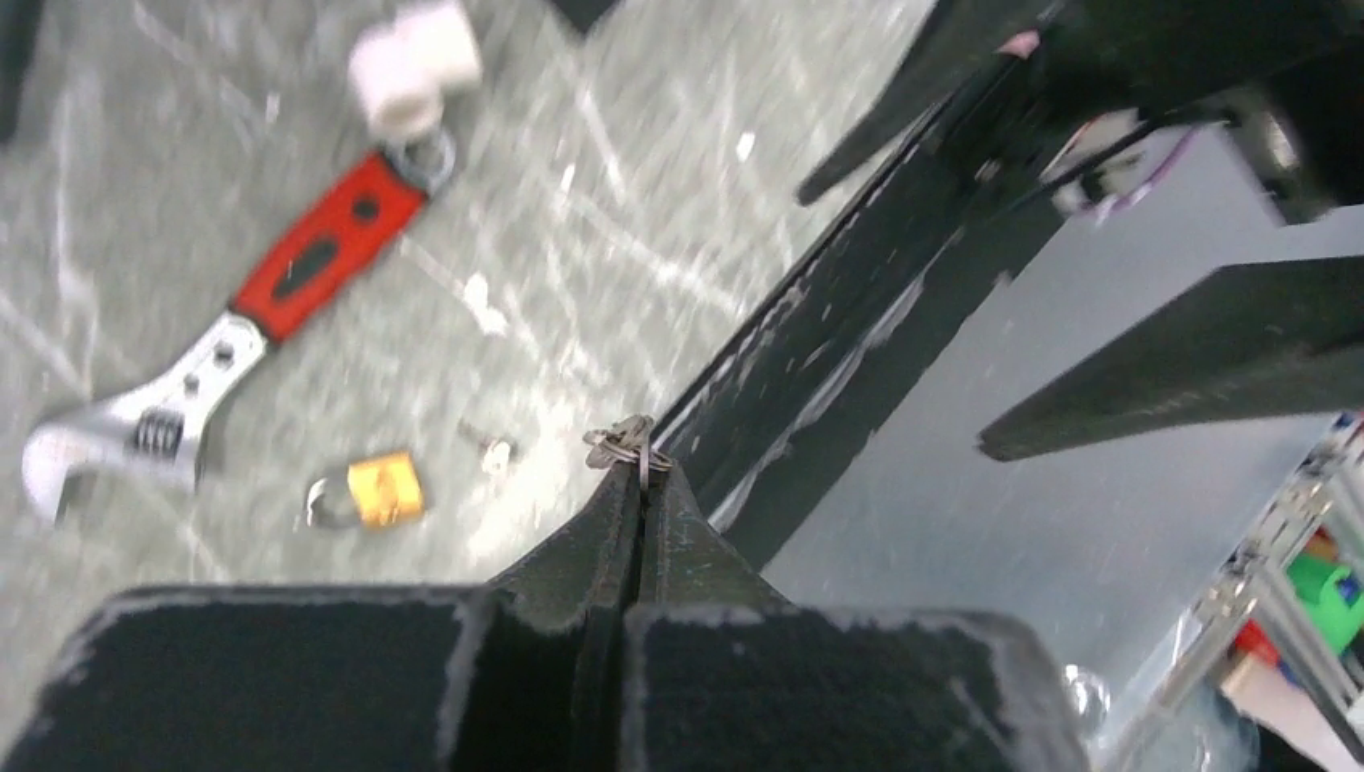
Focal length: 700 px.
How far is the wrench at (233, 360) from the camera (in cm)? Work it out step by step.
Actual size ≈ 22.9 cm
Edges: (44, 516), (430, 199)
Size in pixels = √((430 - 44)² + (516 - 199)²) = 499 px
Depth = focal length × actual size / size in pixels = 700 × 22.9 / 499 = 32.1 cm
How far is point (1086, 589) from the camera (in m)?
0.573
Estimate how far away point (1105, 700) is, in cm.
58.7
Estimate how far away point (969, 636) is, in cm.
3.3
